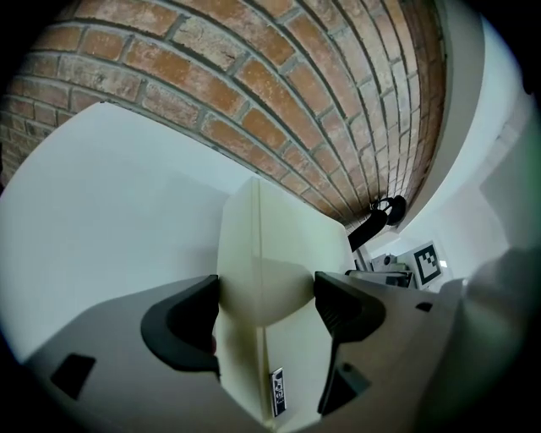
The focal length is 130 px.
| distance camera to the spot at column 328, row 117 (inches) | 9.0 |
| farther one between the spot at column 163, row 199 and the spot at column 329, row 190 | spot at column 329, row 190 |
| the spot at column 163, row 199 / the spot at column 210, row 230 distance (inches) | 3.0 |
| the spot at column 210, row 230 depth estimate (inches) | 6.8 |
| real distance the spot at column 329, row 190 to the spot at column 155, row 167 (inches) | 19.9 |
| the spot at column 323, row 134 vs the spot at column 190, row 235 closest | spot at column 190, row 235 |
